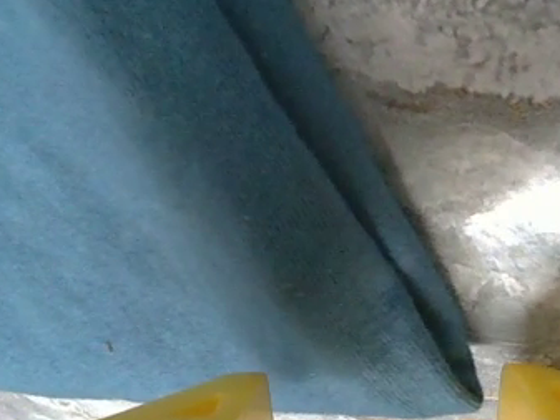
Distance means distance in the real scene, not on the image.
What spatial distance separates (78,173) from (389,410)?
2.63 inches

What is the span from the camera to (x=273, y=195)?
9.4 cm

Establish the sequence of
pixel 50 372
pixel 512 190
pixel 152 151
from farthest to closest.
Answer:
pixel 50 372 > pixel 152 151 > pixel 512 190

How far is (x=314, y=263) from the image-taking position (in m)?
0.099

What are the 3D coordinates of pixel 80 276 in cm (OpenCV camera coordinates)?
(-4.0, 1.3, 14.2)

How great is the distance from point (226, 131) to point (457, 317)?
4.3 centimetres

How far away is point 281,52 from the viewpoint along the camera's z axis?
0.271 ft

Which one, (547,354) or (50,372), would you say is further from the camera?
(50,372)

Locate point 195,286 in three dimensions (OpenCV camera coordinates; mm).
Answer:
(-14, 13, 119)

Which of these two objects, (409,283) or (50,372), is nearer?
(409,283)

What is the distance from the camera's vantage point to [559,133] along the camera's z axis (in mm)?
69

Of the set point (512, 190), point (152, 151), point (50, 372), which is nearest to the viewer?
point (512, 190)

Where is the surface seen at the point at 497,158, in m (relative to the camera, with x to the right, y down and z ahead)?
(0.026, -0.006, 0.076)

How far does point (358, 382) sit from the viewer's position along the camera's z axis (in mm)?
111

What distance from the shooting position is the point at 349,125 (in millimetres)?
85

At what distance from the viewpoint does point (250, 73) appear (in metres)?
0.086

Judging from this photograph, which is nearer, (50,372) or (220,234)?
(220,234)

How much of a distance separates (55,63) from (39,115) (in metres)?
0.017

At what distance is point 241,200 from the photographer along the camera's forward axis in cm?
9.6

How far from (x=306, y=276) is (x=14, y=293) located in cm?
9.0

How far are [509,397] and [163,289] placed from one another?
67 millimetres

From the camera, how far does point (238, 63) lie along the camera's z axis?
0.085 m

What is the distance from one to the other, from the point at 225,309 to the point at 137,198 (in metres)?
0.025
